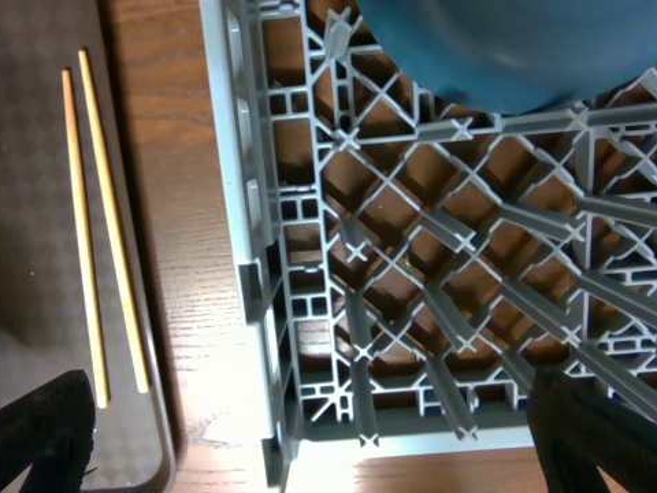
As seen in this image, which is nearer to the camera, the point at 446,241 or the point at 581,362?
the point at 446,241

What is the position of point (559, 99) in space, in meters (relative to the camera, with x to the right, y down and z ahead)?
(0.114, -0.073, 0.222)

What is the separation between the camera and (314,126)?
0.908 ft

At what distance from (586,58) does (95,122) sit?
0.28 m

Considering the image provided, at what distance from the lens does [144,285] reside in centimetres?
31.3

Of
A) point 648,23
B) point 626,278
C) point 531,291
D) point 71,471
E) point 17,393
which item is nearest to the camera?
point 71,471

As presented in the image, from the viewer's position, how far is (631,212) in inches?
9.84

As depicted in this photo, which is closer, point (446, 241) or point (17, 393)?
point (446, 241)

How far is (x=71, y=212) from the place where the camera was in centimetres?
29.9

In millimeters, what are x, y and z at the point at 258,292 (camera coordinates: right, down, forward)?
(-37, 24, 230)

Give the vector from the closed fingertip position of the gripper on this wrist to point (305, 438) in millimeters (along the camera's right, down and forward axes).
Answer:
(-13, 102, 219)

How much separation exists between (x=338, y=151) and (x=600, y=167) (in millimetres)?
172

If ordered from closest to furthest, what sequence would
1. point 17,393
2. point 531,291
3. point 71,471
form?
point 71,471, point 531,291, point 17,393

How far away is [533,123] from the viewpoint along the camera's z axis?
0.24 m

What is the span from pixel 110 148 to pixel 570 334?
295 mm

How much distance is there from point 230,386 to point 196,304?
0.07 m

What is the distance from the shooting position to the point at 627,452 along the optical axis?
0.226 ft

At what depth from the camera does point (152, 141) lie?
29.1cm

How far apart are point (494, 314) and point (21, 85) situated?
1.176 feet

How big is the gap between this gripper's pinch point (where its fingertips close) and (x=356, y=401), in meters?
0.19

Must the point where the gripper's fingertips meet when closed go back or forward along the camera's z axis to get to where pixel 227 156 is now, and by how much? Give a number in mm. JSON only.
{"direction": "forward", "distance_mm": 104}

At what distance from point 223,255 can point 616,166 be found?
26.8 centimetres

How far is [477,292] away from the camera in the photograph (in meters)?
0.32

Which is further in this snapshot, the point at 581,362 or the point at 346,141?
the point at 581,362

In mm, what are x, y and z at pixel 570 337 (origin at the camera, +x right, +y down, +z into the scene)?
(123, 46, 229)

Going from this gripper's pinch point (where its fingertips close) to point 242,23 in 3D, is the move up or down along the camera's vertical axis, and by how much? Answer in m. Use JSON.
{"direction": "up", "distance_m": 0.148}

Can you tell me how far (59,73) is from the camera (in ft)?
0.91
